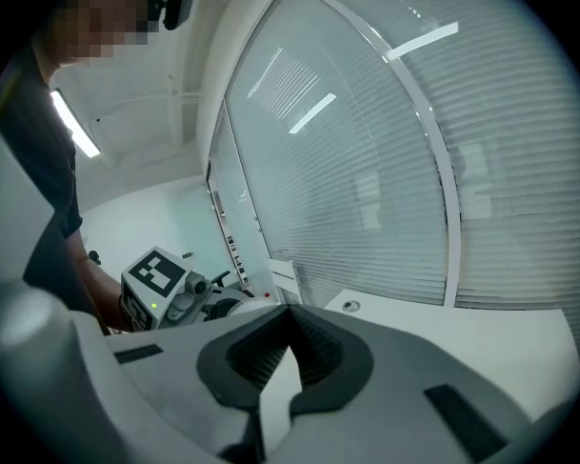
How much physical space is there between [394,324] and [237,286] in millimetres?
2871

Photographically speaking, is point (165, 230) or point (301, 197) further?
point (165, 230)

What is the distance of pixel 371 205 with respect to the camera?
412 millimetres

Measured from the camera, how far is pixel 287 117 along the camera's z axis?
549 millimetres

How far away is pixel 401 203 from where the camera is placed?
0.340 metres

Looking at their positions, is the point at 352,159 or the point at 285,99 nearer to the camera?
the point at 352,159

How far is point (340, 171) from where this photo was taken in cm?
45.9

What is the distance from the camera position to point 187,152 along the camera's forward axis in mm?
2493

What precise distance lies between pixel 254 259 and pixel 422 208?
1382 millimetres

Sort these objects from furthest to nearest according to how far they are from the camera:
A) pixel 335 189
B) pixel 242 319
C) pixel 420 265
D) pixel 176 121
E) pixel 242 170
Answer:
pixel 176 121, pixel 242 170, pixel 335 189, pixel 420 265, pixel 242 319

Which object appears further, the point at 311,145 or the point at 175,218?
the point at 175,218

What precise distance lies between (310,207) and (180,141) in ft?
11.751

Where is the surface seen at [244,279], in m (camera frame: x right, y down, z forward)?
(-0.921, 0.961, 2.767)

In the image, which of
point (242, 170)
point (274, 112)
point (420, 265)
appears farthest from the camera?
point (242, 170)

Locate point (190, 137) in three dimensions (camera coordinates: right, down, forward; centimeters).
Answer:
(-226.5, -211.4, 252.0)

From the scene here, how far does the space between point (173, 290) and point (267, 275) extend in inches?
48.35

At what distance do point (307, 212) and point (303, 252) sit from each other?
0.226 m

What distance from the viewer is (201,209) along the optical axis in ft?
8.421

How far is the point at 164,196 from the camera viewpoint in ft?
7.227

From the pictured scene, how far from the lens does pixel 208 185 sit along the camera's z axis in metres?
2.678

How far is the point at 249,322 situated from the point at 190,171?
3.432m

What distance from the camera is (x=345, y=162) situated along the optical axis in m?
0.433

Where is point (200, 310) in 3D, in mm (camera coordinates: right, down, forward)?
(-115, 100, 155)
